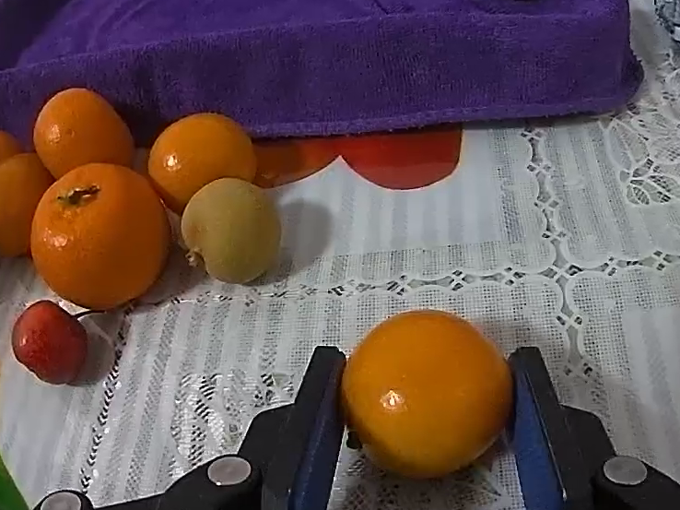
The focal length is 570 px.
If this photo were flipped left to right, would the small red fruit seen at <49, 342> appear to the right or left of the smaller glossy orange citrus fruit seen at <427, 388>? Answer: Right.
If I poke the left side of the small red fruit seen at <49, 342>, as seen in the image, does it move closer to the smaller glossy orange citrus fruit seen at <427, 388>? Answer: Yes.
